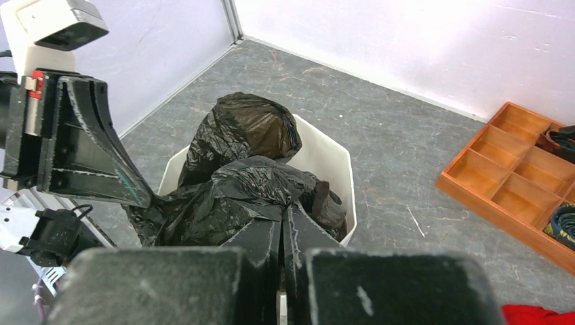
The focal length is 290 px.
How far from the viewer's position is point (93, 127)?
241 millimetres

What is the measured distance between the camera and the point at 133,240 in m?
0.61

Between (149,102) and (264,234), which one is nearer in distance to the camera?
(264,234)

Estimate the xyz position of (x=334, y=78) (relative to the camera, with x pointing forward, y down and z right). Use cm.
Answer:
(81.6, -23.6, 13.6)

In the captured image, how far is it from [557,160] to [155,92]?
98.3 cm

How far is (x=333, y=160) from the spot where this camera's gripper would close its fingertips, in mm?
190

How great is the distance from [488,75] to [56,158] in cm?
75.3

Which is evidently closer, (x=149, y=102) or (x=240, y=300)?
(x=240, y=300)

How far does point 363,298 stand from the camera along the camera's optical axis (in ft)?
0.10

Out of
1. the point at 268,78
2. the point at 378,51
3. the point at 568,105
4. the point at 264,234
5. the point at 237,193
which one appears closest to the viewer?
the point at 264,234

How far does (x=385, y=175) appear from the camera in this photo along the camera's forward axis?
0.62 m

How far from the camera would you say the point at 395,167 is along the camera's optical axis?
630 millimetres

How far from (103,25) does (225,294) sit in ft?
0.94

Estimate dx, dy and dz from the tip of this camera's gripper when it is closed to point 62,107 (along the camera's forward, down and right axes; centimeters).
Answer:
(7.8, -6.1, -17.3)

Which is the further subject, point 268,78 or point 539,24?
point 268,78

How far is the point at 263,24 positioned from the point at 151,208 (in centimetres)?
83.0

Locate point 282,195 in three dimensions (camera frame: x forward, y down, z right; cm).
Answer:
(12.0, 1.3, -0.1)

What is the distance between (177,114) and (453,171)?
0.70 metres

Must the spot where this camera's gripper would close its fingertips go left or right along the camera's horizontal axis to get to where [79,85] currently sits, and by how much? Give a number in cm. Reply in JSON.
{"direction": "left", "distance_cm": 16.2}

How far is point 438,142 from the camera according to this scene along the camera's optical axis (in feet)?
2.14

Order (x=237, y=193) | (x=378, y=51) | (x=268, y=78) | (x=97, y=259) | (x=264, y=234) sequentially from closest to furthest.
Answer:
(x=97, y=259) < (x=264, y=234) < (x=237, y=193) < (x=378, y=51) < (x=268, y=78)

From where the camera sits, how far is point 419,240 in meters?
0.54

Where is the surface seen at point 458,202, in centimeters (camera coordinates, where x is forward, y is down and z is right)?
(56.7, 7.5, 33.6)

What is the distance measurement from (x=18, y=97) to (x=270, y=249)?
0.25m

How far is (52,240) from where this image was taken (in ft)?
1.59

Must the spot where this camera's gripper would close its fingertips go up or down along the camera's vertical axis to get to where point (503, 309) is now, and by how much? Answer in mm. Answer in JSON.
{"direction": "down", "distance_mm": 209}

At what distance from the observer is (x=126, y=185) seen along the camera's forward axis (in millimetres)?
258
